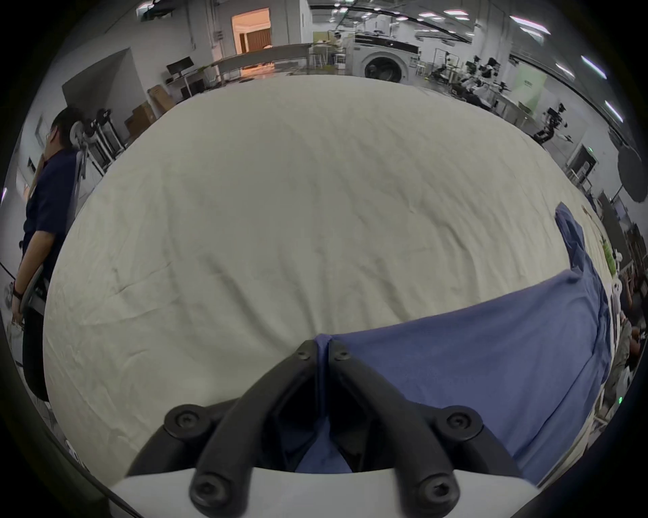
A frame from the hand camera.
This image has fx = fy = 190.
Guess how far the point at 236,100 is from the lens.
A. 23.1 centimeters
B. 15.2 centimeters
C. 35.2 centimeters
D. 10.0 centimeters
C.
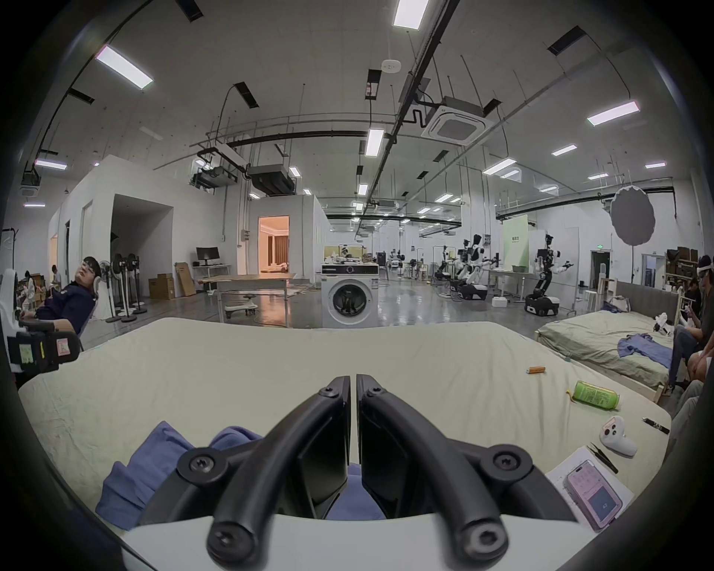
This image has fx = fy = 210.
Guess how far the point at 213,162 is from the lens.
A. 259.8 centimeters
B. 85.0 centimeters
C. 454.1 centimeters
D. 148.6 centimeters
C.
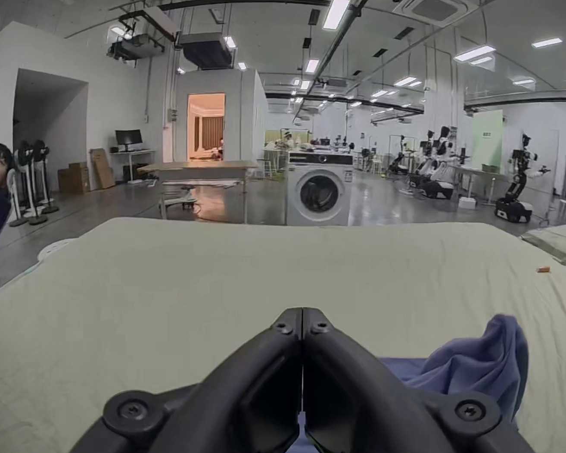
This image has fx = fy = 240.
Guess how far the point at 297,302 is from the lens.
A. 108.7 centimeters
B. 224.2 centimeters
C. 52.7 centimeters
C.
